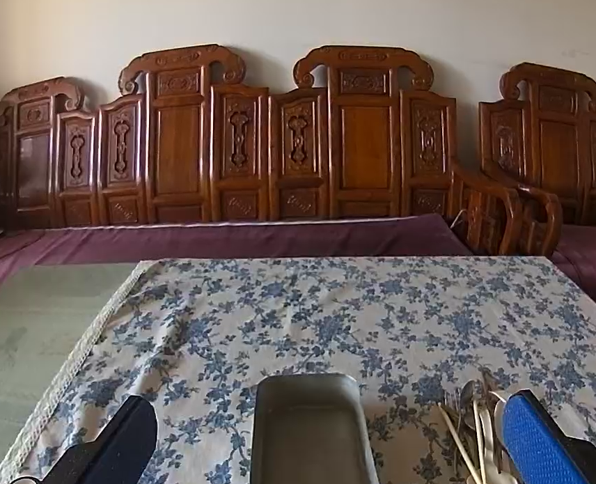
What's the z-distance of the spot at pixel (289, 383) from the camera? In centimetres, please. I'd say 50.9 centimetres.
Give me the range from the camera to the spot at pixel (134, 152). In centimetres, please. Approximately 159.6 centimetres.
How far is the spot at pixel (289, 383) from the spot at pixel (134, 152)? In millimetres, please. Somewhere around 1369 millimetres.
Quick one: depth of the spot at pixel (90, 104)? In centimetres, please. Approximately 161.7 centimetres.
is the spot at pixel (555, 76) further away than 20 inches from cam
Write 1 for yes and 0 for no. 1
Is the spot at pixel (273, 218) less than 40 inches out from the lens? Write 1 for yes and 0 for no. 0
